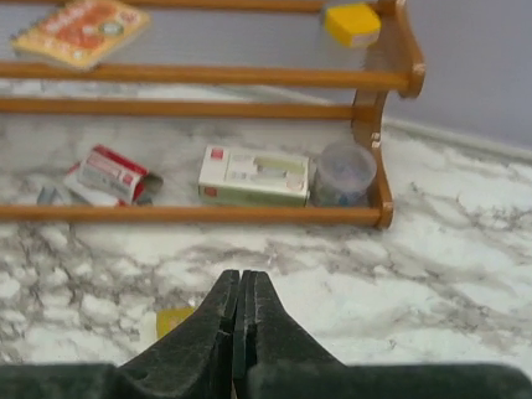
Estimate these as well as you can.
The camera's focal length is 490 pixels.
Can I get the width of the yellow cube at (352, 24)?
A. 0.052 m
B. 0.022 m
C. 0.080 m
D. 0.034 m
A. 0.052 m
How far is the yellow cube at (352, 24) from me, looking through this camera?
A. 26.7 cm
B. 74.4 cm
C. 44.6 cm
C. 44.6 cm
